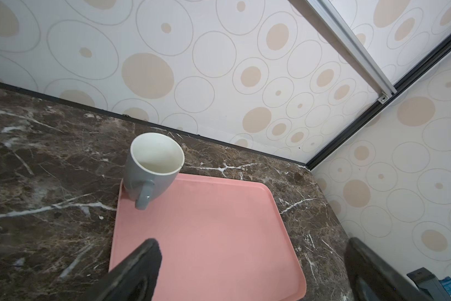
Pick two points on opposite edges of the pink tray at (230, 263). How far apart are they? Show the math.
Real size ≈ 38.0 cm
Edge pixels: (112, 241), (290, 241)
Size in the image = 290 − 112 = 178 px
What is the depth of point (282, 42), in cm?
46.3
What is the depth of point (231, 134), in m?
0.63
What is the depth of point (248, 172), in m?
0.58
